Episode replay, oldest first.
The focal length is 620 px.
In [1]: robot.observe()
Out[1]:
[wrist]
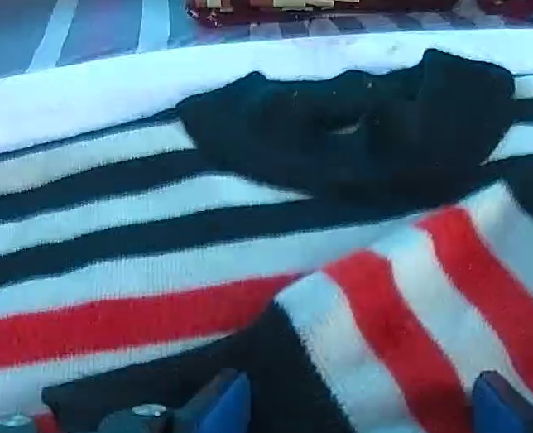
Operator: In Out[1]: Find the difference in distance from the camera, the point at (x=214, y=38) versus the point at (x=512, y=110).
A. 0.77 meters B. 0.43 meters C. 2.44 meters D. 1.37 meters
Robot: A
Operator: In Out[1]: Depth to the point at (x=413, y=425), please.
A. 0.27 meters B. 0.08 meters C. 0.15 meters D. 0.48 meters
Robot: C
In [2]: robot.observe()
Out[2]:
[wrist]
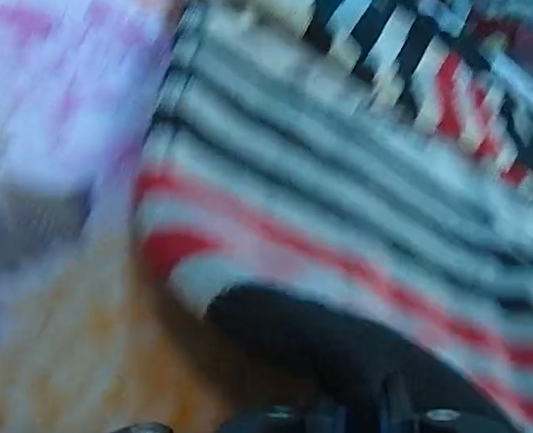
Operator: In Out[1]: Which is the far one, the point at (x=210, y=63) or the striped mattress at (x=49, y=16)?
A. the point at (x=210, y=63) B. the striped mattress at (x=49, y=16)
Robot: B
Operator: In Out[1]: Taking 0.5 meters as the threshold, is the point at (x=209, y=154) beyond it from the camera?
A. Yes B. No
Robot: B
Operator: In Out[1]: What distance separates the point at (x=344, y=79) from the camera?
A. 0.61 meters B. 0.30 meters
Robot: B
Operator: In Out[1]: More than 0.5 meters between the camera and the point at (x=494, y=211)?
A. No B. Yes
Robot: A
